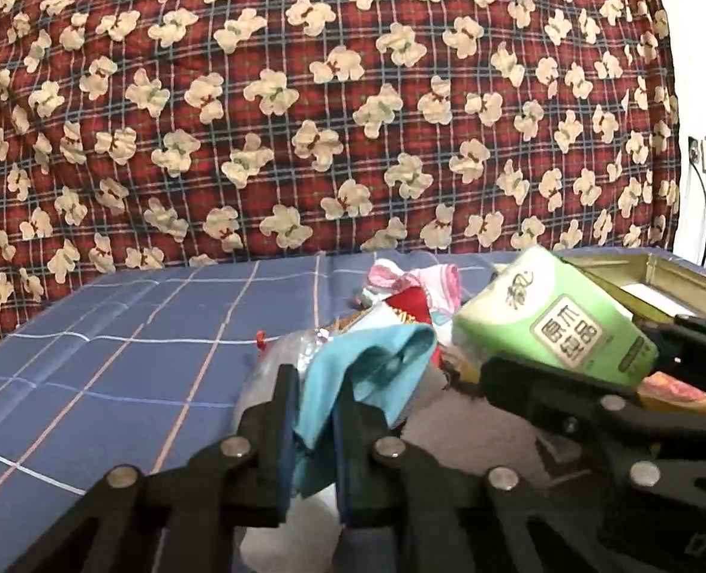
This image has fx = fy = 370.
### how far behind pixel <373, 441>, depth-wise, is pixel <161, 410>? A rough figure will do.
123 mm

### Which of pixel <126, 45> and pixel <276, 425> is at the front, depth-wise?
Pixel <276, 425>

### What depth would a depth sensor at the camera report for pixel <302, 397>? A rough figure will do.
99 mm

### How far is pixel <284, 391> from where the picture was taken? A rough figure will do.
99 mm

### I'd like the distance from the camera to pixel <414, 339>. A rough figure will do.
119 mm

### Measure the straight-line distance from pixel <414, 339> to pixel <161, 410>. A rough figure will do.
179 mm

